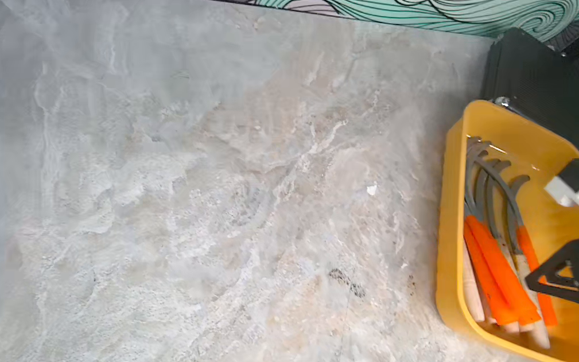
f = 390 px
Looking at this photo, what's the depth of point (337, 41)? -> Depth: 67.1 centimeters.
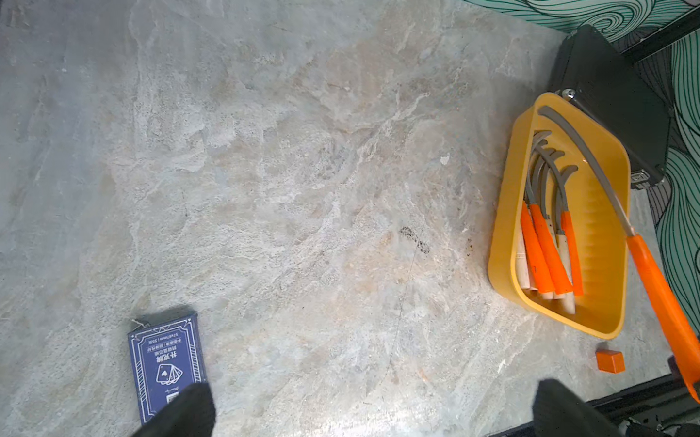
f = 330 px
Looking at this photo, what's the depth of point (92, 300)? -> Depth: 35.5 centimeters.
